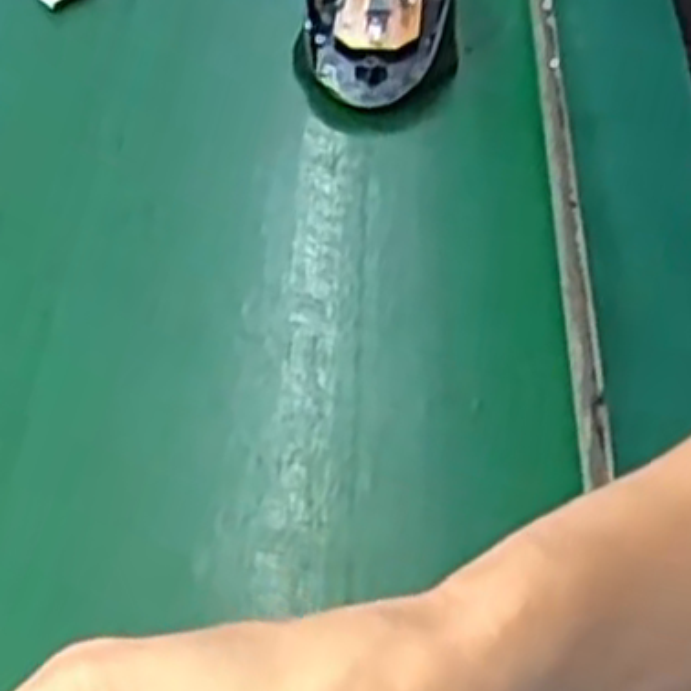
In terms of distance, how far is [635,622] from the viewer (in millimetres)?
268

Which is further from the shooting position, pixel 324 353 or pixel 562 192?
pixel 562 192

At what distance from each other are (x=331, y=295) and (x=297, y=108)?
0.102 meters

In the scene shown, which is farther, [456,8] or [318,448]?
[456,8]

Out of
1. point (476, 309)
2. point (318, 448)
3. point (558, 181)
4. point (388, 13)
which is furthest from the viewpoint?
point (388, 13)

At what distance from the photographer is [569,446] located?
0.392 m

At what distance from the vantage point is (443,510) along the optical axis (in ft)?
1.224

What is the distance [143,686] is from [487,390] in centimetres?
19.6

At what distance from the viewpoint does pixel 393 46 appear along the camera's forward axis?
1.690ft

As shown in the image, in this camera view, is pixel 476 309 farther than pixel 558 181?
No

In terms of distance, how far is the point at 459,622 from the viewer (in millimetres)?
248

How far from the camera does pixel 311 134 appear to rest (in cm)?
49.1

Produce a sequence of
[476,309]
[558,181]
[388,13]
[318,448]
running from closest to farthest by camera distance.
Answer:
[318,448] → [476,309] → [558,181] → [388,13]

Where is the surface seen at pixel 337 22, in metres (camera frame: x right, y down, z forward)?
(-0.004, -0.139, 0.524)

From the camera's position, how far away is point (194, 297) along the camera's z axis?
436mm

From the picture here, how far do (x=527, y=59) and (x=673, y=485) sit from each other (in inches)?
11.35

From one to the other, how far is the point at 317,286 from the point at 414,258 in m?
0.037

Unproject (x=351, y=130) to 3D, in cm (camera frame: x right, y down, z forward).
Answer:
(0.2, -8.7, 49.2)

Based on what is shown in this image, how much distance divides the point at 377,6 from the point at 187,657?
35.6 centimetres

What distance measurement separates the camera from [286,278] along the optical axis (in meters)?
0.438

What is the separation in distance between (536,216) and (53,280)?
0.596ft

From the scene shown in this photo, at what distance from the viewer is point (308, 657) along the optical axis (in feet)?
0.779

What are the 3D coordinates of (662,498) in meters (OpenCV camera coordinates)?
(0.070, 0.033, 0.284)
